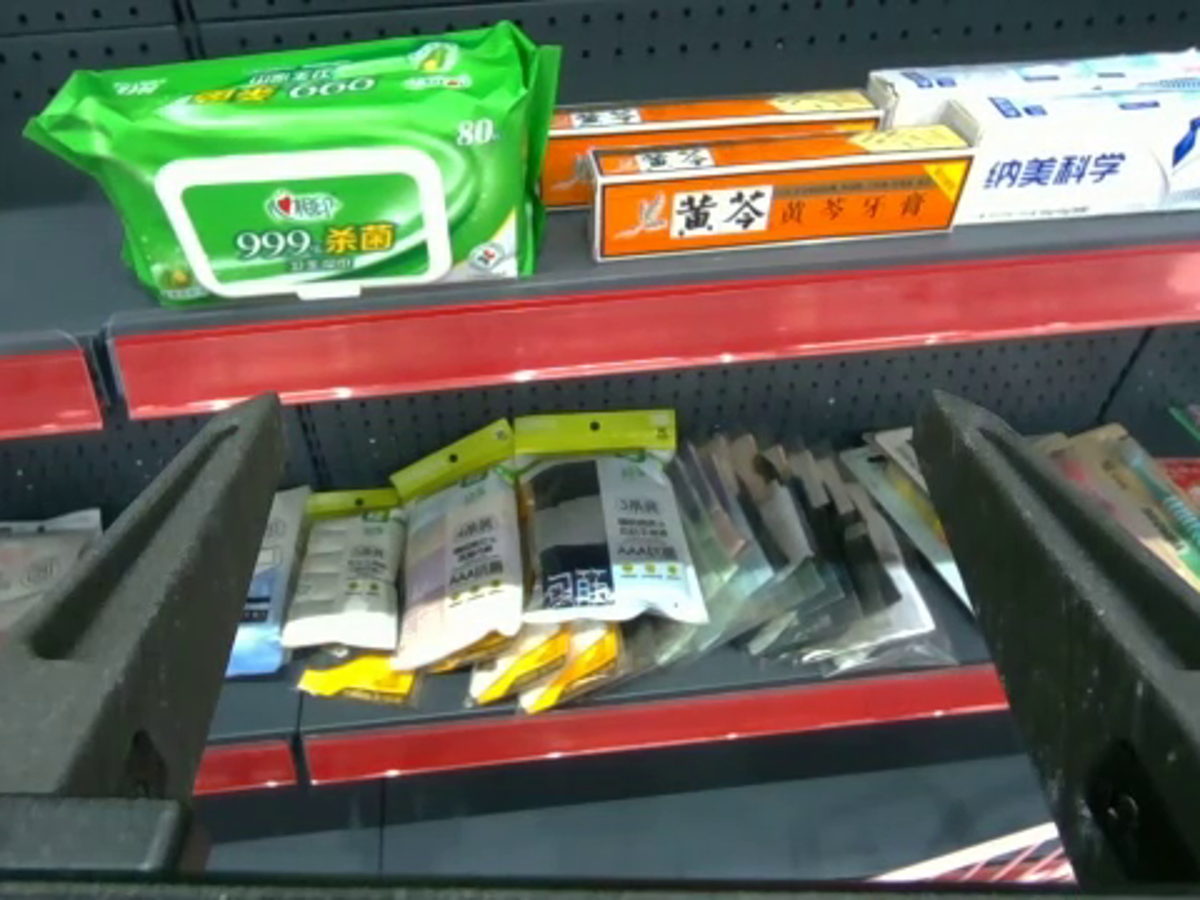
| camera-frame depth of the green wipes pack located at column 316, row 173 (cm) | 33.5 |
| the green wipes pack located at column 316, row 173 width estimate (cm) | 10.6 |
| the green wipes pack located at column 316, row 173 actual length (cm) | 18.6 |
